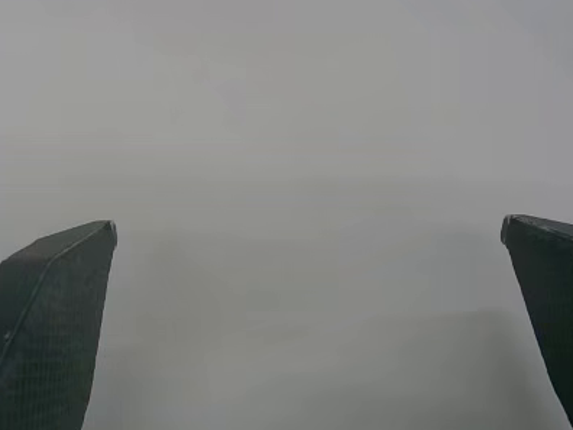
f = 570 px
The distance from the camera to the surface at (64, 306) is 7.3 centimeters.
The range from the camera to the surface at (49, 385) is 6.8 centimeters.
The segment joining the surface at (557, 320) and the surface at (57, 241) has a length of 7.4 centimeters.
